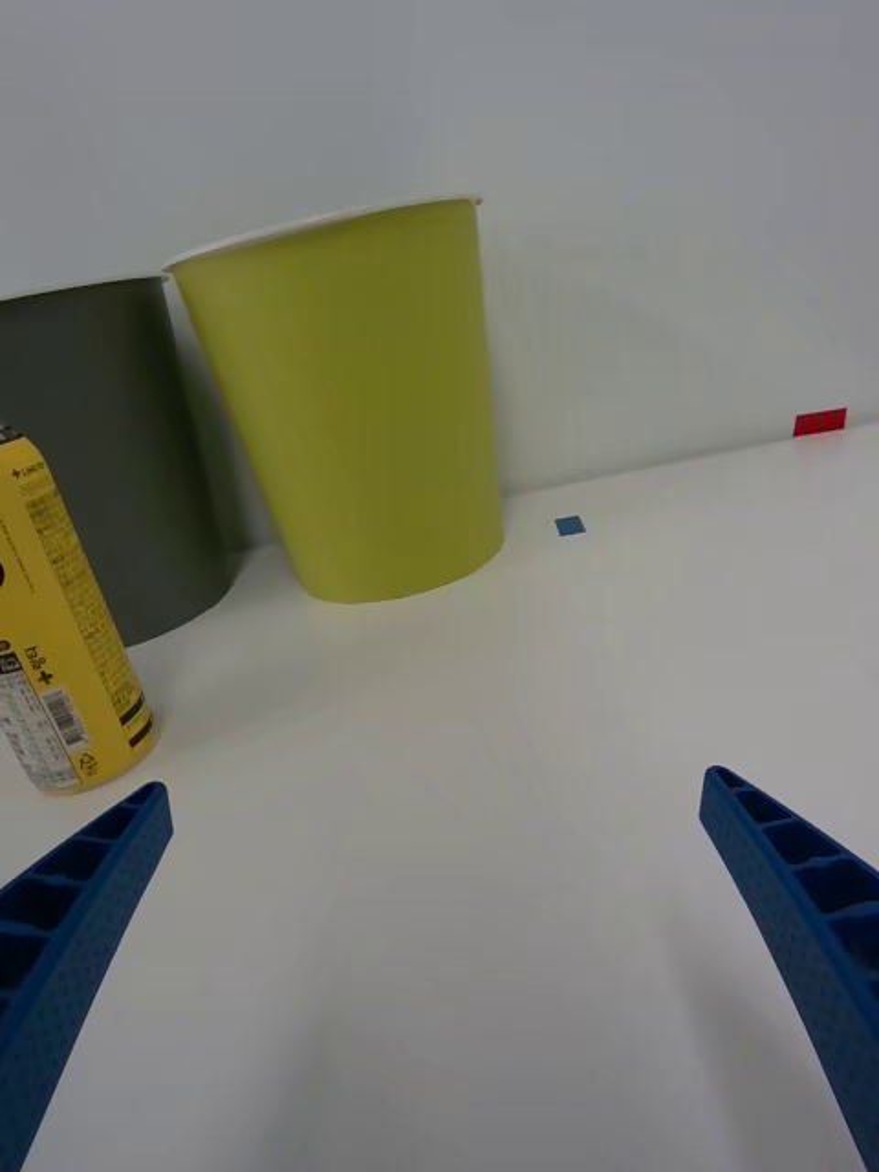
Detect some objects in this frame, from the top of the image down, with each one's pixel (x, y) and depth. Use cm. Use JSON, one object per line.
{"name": "yellow-green bin", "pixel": [347, 354], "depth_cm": 40.6}
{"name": "dark gray bin", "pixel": [90, 374], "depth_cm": 43.0}
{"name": "red tape piece", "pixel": [821, 422], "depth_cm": 62.0}
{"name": "blue tape piece", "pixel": [568, 526], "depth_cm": 53.7}
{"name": "yellow can", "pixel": [75, 716], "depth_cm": 33.0}

